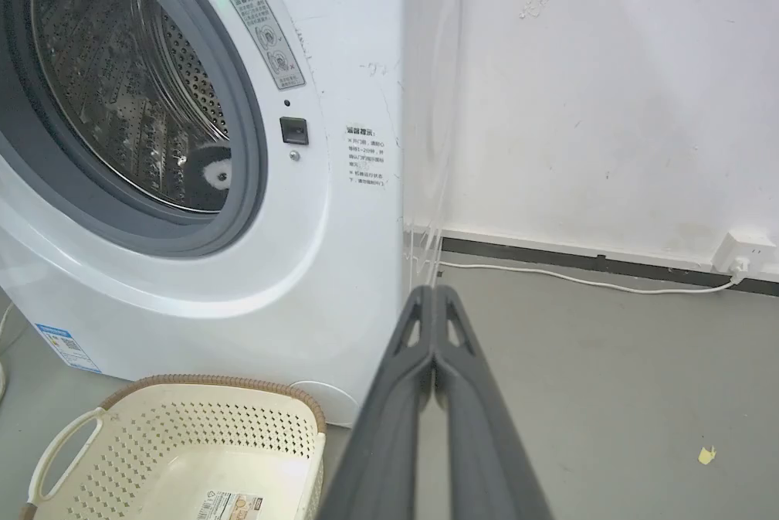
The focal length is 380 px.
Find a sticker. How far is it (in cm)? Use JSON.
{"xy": [228, 508], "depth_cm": 50.7}
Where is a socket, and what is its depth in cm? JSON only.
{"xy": [750, 246], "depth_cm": 81.3}
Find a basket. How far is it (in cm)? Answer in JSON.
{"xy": [191, 480], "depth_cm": 53.4}
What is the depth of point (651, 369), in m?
0.733
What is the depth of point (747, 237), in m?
0.821
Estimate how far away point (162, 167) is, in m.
0.609
